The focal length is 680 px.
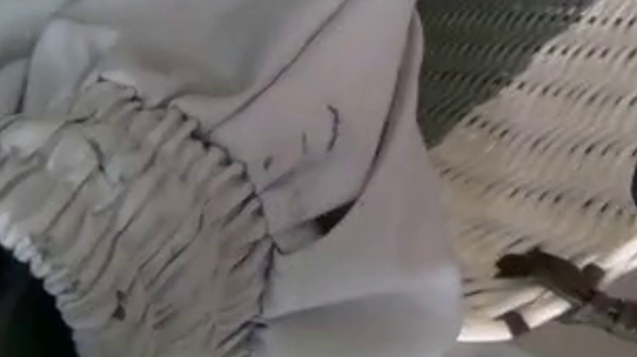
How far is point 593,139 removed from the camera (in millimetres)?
288

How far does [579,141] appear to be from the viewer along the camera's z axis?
0.955 ft

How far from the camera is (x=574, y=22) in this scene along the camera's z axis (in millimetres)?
384

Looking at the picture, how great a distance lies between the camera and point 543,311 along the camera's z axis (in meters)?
0.207

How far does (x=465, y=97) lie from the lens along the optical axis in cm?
36.2

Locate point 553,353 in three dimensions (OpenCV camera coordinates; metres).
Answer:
(0.287, 0.214, 0.833)

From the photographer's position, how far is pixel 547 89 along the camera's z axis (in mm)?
342

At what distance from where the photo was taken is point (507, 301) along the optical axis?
0.672ft

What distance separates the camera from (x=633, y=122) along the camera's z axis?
28.6 centimetres

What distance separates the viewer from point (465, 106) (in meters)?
0.355
